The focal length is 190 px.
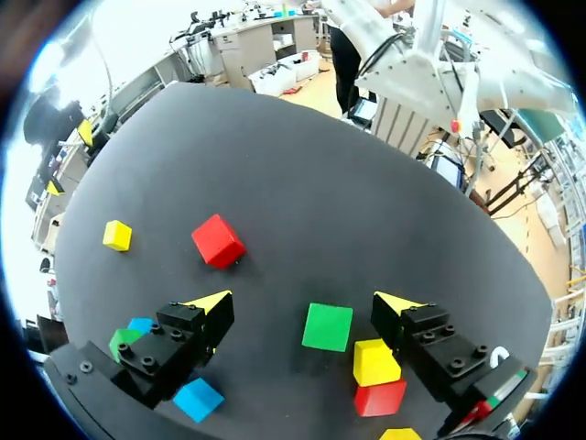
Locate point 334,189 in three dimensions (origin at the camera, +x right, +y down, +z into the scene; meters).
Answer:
(0.032, -0.035, 0.187)

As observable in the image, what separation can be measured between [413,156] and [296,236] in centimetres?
50.6

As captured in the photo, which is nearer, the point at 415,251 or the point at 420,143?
the point at 415,251

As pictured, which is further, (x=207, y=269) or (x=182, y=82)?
(x=182, y=82)

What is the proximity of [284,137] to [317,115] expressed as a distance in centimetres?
6.2

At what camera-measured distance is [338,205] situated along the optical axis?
0.180 metres

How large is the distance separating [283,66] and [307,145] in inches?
74.12

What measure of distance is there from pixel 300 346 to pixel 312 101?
1.775 m

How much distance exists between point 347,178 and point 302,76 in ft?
6.656

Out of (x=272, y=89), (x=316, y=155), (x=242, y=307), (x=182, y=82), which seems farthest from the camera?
(x=272, y=89)

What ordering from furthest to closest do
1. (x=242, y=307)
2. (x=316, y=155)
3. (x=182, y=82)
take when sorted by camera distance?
(x=182, y=82) > (x=316, y=155) > (x=242, y=307)

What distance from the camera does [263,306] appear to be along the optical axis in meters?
0.148

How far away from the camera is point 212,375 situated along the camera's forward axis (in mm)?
122

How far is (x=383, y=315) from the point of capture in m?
0.088

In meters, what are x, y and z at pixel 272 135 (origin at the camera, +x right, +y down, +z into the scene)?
(-0.038, -0.113, 0.225)

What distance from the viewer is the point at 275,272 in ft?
0.522

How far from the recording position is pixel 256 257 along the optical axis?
165 mm

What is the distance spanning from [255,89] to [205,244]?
1900 mm

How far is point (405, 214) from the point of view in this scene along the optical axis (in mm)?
172

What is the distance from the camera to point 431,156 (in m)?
0.742

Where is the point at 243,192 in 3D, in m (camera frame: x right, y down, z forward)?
(-0.061, -0.032, 0.193)

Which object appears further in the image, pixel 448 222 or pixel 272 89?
pixel 272 89

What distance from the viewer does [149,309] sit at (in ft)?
0.479
